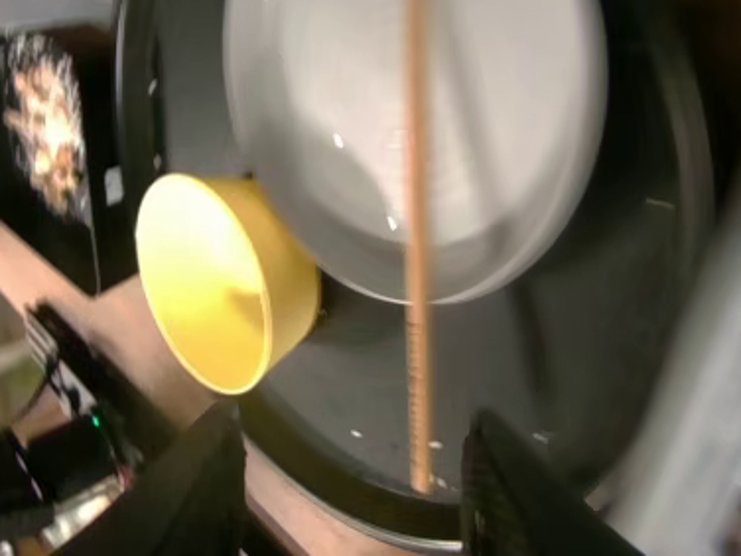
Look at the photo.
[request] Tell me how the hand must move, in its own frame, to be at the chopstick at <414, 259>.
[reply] 0.030 meters to the right, 0.066 meters down, 0.168 meters forward.
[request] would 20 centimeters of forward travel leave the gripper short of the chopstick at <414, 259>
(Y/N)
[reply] N.
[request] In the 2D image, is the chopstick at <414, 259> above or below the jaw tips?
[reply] Above.
